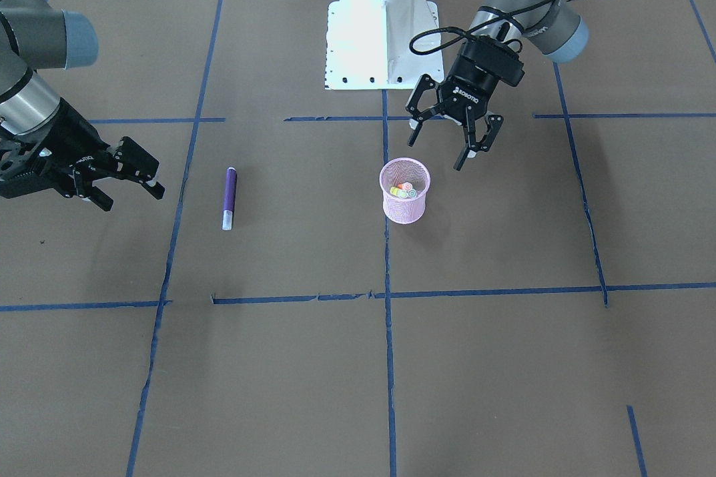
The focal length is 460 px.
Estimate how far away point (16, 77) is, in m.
0.514
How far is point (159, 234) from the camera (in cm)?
86.4
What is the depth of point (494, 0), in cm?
65.1
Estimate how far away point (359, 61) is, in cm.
103.3
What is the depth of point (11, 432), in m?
0.720
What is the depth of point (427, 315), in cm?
81.9
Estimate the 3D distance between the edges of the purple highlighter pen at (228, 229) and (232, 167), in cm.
12.8
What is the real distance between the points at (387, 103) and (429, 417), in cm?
65.0
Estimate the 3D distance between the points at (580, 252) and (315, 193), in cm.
53.0
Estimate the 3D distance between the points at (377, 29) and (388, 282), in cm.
53.4
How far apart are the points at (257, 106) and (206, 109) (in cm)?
10.5
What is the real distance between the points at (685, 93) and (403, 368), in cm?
89.9
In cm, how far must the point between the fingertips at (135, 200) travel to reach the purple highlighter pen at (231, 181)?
22.3
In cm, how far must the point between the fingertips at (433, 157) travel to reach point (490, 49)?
18.3
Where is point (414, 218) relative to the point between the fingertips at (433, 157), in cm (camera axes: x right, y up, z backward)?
-3.2, -8.7, -17.2
